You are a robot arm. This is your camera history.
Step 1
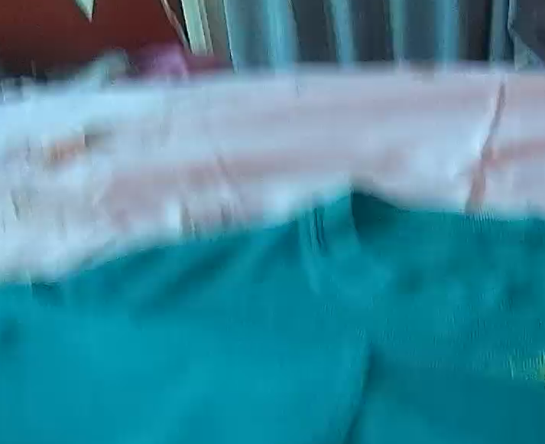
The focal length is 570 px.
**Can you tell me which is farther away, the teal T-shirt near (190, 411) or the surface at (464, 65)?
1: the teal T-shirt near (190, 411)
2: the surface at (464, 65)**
2: the surface at (464, 65)

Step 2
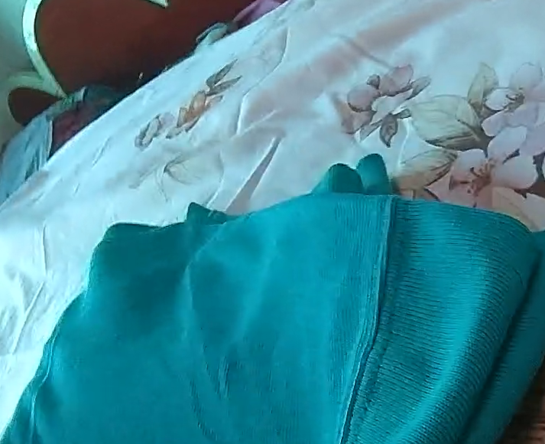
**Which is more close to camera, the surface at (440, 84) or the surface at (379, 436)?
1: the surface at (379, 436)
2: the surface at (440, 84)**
1: the surface at (379, 436)

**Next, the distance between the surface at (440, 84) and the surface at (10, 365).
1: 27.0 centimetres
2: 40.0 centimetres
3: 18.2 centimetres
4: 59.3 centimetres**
2: 40.0 centimetres

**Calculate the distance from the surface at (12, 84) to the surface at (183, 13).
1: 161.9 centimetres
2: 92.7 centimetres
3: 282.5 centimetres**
2: 92.7 centimetres

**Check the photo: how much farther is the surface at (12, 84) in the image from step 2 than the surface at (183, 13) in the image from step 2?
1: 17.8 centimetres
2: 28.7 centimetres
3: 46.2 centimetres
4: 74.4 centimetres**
3: 46.2 centimetres

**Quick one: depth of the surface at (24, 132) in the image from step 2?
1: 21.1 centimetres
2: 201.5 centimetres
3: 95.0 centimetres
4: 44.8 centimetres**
2: 201.5 centimetres

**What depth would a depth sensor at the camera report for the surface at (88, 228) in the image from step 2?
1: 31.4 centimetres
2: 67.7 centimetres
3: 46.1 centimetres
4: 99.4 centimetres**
3: 46.1 centimetres

